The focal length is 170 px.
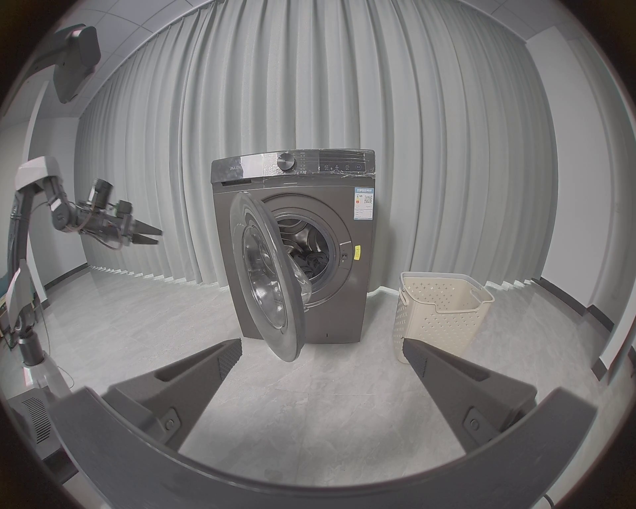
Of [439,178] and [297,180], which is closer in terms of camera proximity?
[297,180]

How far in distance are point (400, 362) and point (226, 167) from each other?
107.2cm

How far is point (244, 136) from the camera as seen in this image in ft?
3.14

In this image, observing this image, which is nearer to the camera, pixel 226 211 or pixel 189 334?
pixel 226 211

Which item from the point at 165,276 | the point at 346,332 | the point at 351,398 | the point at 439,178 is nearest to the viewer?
the point at 351,398

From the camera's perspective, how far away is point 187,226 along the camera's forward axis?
1141 mm

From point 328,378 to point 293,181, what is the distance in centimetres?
76.8

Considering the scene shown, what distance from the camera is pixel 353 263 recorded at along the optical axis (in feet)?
2.10

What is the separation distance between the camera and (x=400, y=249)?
113.1 centimetres

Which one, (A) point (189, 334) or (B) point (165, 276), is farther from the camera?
(B) point (165, 276)

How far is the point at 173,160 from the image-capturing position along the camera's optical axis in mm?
996

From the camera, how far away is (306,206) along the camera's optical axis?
58.3 cm

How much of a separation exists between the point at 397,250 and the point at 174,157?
1.83 meters

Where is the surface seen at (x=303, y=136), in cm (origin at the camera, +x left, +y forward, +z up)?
(8.6, 93.6, 73.0)

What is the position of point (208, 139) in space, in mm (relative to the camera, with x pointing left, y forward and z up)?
(779, 955, 816)

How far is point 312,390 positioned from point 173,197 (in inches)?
62.79

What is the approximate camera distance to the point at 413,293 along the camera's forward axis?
0.77 m

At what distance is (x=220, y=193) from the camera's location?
56.8 cm

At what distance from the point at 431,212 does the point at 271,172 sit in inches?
40.36

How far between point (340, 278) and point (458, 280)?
60.6 centimetres

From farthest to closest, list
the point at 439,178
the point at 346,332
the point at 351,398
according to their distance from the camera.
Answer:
the point at 439,178 > the point at 346,332 > the point at 351,398

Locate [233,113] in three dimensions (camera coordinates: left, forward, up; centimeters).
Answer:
(58.0, 90.0, 96.4)

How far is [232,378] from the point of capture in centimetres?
58.5
